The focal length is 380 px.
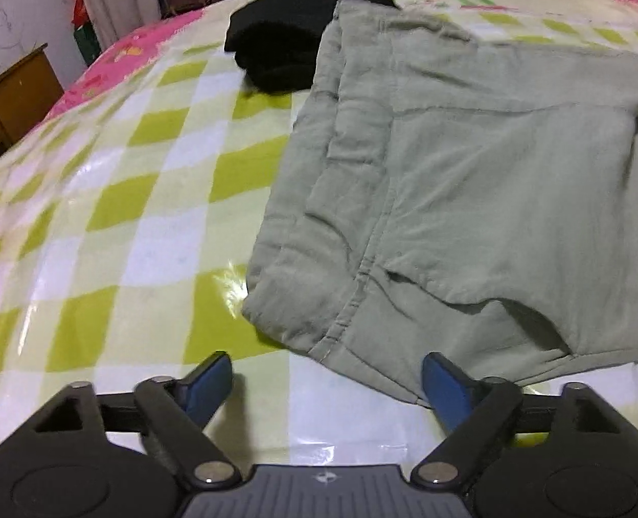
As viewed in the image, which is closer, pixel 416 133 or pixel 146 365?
pixel 146 365

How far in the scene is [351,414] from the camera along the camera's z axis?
0.142 metres

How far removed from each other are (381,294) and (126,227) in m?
0.189

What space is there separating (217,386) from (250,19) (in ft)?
1.114

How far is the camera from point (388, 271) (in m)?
0.172

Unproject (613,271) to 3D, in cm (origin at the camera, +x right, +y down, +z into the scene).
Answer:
(14.1, 0.5, 14.3)

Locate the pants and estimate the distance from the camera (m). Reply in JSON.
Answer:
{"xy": [501, 182], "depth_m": 0.188}

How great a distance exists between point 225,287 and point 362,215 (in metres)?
0.081

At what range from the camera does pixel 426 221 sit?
0.609 feet

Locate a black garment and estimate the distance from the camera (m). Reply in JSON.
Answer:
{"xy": [281, 44], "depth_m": 0.309}

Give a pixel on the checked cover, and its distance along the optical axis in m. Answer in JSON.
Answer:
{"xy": [82, 233], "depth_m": 0.260}

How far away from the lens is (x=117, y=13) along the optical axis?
1642mm

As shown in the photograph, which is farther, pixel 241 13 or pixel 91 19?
pixel 91 19

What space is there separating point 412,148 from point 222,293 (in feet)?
0.445

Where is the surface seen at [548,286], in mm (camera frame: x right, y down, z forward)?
(101, 12, 146)

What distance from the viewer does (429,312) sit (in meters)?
0.158

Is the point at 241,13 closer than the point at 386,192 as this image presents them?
No

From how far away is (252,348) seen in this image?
0.170m

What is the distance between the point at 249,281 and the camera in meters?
0.186

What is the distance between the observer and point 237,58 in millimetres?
327
